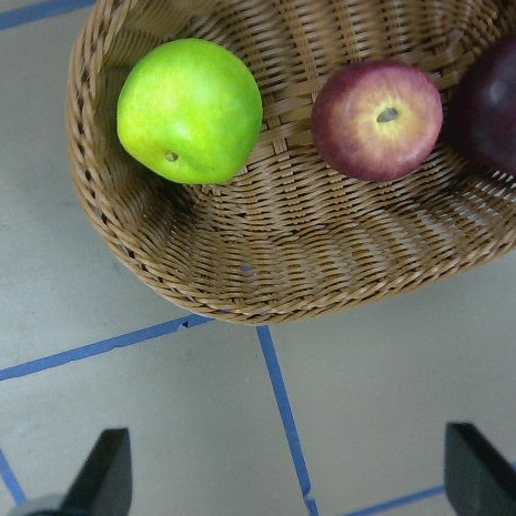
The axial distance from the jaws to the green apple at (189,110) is 12 cm.
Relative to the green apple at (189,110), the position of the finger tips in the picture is lower.
